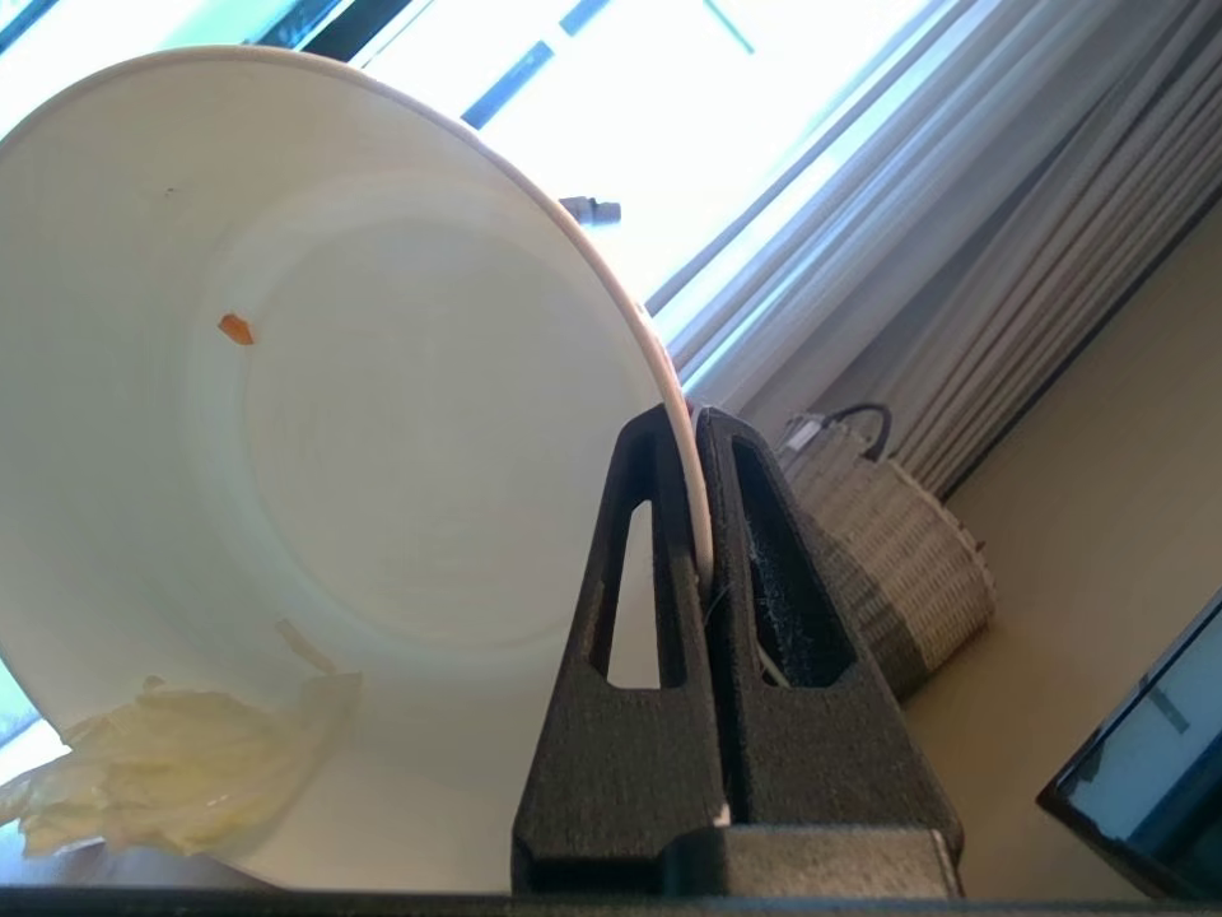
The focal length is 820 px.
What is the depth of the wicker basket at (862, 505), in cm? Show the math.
Physical size ~ 43.5 cm
Edges: (804, 415), (956, 649)
Size in the image = sqrt((956 - 804)**2 + (649 - 415)**2) = 279 px
Depth = focal length * physical size / size in the image = 820 * 43.5 / 279 = 127.8 cm
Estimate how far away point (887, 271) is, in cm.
168.5
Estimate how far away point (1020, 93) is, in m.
1.65
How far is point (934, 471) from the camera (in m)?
1.61
